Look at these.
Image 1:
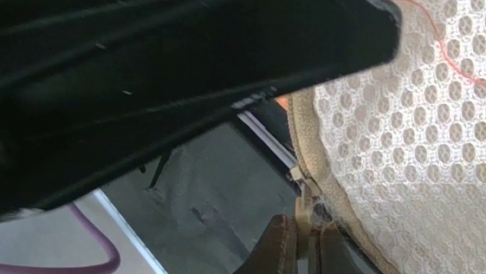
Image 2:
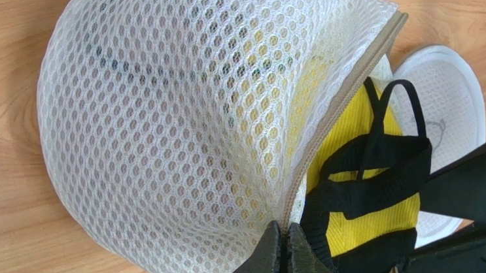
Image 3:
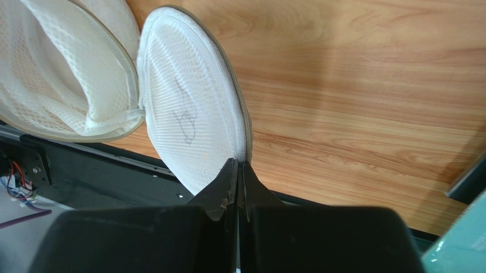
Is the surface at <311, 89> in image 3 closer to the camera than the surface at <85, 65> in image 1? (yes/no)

No.

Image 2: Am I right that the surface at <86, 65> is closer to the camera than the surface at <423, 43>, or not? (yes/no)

Yes.

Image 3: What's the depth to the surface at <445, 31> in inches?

6.7 in.

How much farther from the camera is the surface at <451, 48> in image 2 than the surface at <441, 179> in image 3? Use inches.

5.2 in.

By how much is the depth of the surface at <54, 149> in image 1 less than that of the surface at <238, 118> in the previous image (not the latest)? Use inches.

1.5 in.

